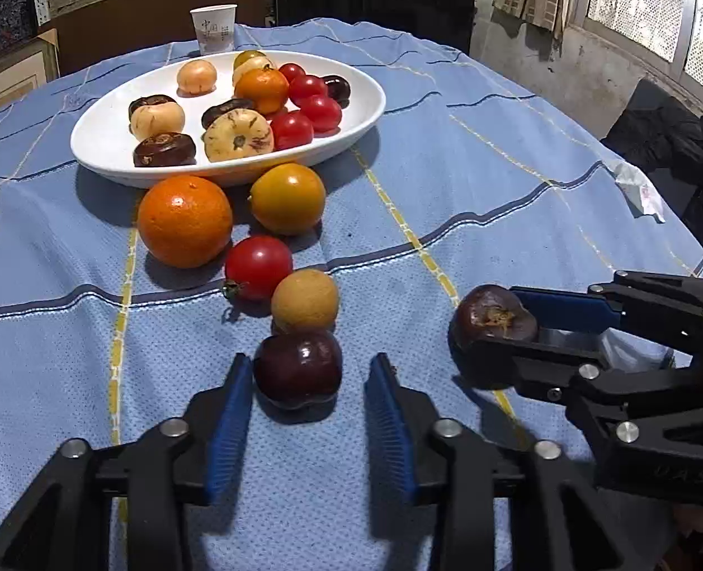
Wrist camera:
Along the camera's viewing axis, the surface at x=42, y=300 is 130 millimetres out.
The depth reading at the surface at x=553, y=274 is 187 millimetres.
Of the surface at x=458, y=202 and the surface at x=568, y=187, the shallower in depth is the surface at x=458, y=202.
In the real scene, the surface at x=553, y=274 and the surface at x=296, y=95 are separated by 225 millimetres, point to point.
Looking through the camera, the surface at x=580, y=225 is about 227 millimetres away.
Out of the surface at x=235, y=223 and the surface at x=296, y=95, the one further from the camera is the surface at x=296, y=95.
